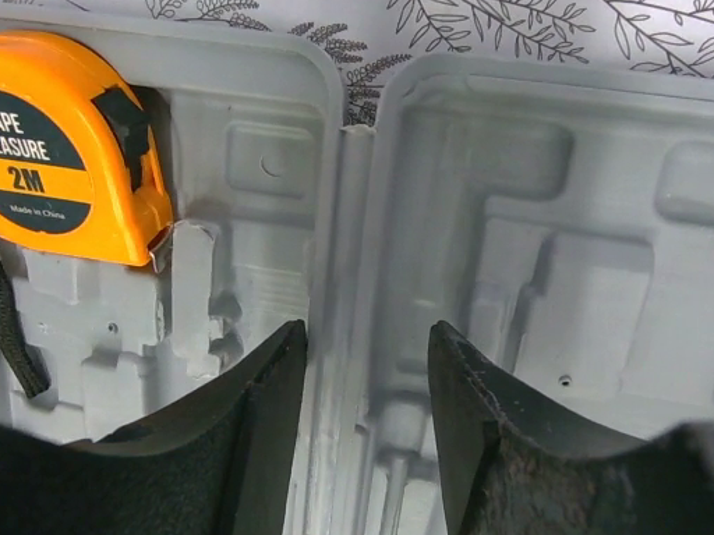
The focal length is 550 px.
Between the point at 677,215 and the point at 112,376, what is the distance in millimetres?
170

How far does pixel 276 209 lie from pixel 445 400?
2.84 inches

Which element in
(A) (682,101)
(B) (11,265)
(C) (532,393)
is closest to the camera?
(C) (532,393)

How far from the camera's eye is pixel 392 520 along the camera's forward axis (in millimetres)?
174

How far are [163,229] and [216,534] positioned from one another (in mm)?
108

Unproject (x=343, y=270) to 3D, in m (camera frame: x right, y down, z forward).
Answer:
(-0.003, 0.001, 0.146)

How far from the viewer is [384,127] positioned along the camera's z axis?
132mm

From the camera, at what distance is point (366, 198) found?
13.9cm

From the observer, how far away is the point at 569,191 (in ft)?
0.442

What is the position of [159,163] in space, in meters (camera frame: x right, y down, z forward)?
(-0.057, -0.030, 0.160)

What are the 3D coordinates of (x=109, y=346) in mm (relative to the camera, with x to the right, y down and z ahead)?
(-80, 25, 177)

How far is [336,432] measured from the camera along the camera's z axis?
16.3 cm

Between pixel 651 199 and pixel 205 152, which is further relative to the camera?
pixel 205 152

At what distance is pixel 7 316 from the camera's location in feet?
0.595

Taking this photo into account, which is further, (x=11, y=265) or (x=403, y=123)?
(x=11, y=265)

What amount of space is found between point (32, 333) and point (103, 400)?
1.47 inches

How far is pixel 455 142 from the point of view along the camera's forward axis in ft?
0.455

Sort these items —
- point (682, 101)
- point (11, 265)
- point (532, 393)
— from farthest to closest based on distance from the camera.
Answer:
point (11, 265), point (682, 101), point (532, 393)

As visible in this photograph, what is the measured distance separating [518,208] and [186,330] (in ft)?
0.341

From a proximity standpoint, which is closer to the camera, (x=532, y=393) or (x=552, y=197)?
(x=532, y=393)

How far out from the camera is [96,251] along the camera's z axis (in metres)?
0.152

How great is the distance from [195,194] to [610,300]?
0.118 metres

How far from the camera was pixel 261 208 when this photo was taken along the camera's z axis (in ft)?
0.515
